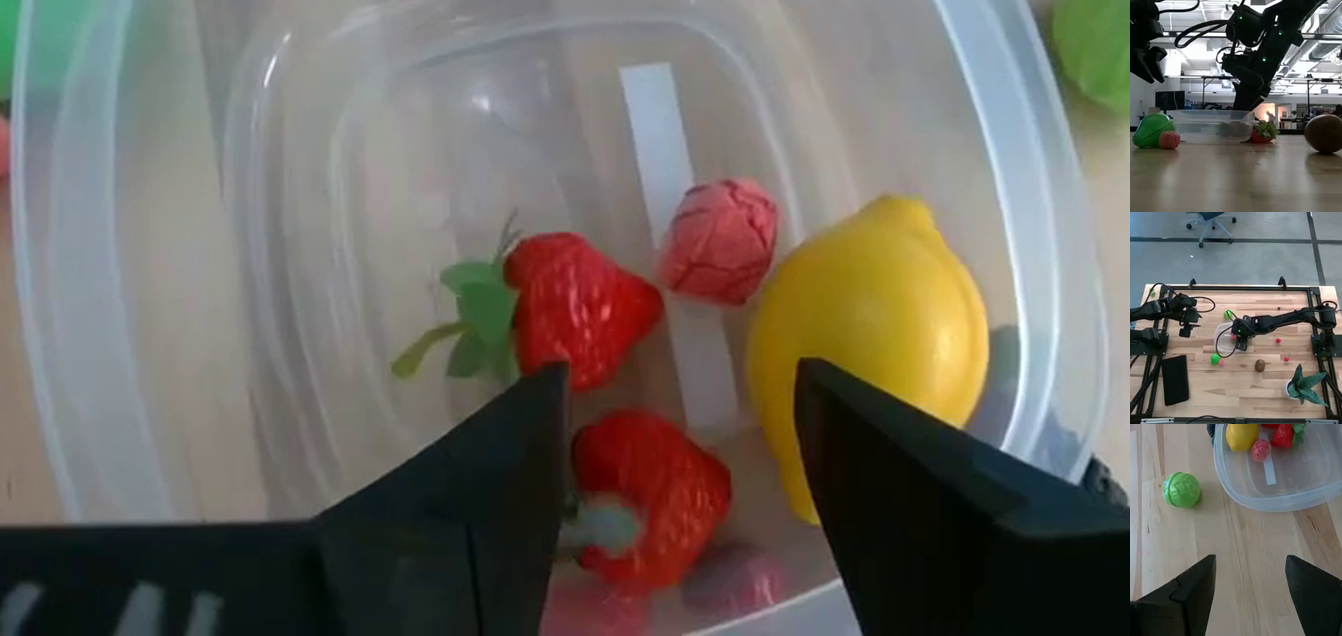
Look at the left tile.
With respect to the gripper, is the lemon near 871,341 located on the left or on the right?
Right
Checking: how far is the lemon near 871,341 from my camera right now?
109 millimetres
